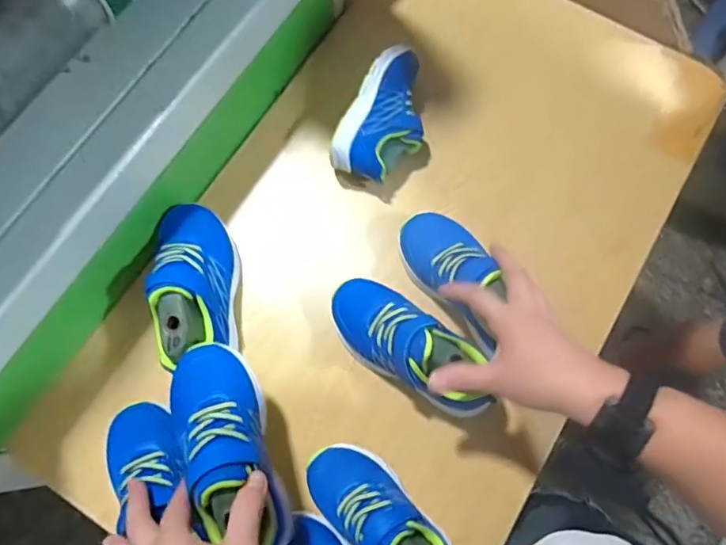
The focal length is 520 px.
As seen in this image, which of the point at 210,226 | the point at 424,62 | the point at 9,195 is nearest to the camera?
the point at 9,195

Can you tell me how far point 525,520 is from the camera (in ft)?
1.691

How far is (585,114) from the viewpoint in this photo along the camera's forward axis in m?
0.606

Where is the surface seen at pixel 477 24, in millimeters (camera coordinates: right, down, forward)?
(145, -313, 653)

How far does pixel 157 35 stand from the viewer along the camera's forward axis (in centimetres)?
52.7

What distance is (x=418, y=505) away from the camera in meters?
0.505

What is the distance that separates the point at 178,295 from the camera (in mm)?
496

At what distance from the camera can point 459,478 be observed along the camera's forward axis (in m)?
0.515

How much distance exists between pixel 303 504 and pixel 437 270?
0.861 feet

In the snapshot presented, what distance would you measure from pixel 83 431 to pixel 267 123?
0.389 metres

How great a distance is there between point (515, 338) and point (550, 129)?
0.315m

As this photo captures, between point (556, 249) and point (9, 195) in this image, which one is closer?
point (9, 195)

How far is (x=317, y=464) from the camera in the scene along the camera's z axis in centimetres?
49.9

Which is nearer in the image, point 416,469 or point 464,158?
point 416,469

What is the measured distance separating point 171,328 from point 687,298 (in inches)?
49.45

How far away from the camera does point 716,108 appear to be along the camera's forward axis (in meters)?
0.605

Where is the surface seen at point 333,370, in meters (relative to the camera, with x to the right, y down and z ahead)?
(-0.030, 0.103, 0.552)

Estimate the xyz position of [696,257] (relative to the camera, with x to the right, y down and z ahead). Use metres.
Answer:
(0.855, -0.040, 1.290)

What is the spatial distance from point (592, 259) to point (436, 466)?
11.34 inches

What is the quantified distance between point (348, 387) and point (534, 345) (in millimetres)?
213

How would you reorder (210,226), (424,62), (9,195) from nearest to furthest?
(9,195) → (210,226) → (424,62)

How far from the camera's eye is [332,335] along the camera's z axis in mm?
565
